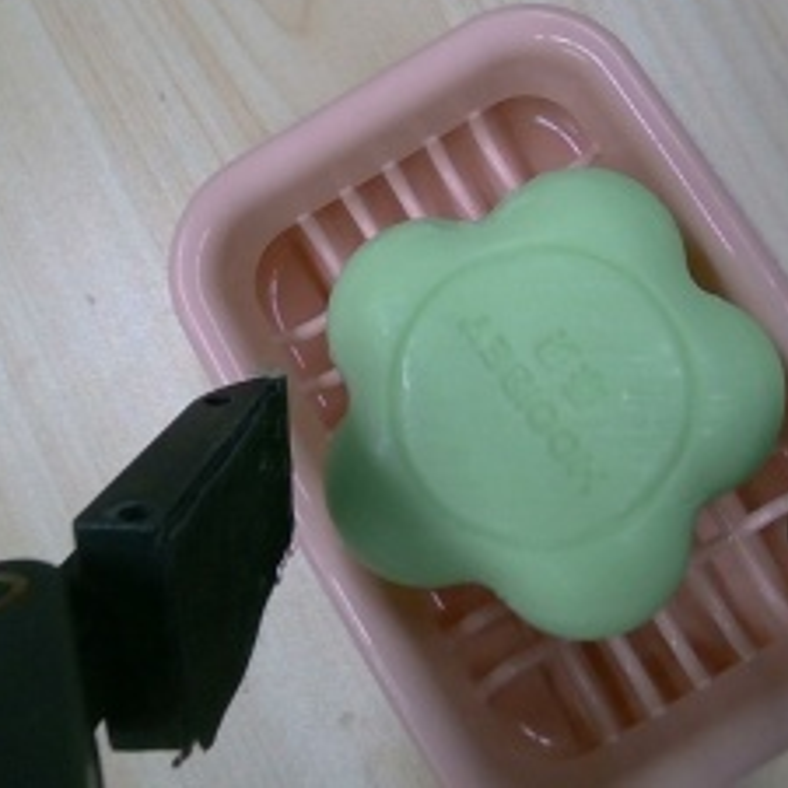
Gust hitting the green flower-shaped soap bar on its centre-facing side: would it move right or left in the photo?
right
If the camera had to dodge the green flower-shaped soap bar, which way should it dodge, left or right?
left
